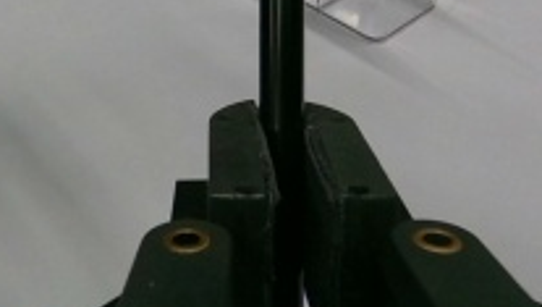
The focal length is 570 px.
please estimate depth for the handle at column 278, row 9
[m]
Depth: 0.078 m.
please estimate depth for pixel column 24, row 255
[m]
Depth: 0.211 m.
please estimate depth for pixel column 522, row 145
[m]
Depth: 0.261 m.
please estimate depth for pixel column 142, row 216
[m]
Depth: 0.226 m.
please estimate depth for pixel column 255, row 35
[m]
Depth: 0.309 m.
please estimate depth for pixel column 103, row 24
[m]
Depth: 0.312 m.
